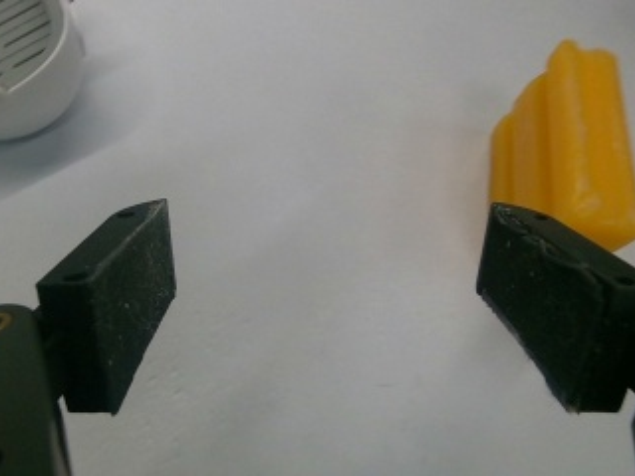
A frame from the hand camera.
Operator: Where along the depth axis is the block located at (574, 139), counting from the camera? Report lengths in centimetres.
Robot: 18.6 cm or so.
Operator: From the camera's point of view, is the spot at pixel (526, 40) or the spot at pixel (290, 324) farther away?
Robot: The spot at pixel (526, 40) is the farther one.
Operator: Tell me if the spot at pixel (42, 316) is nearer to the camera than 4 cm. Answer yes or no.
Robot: no
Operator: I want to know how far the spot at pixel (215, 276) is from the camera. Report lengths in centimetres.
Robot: 20.5 cm from the camera.
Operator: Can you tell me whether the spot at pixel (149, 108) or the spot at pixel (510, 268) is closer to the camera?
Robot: Pretty sure it's the spot at pixel (510, 268).
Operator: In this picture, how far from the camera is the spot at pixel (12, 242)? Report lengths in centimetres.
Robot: Depth: 19.9 cm.
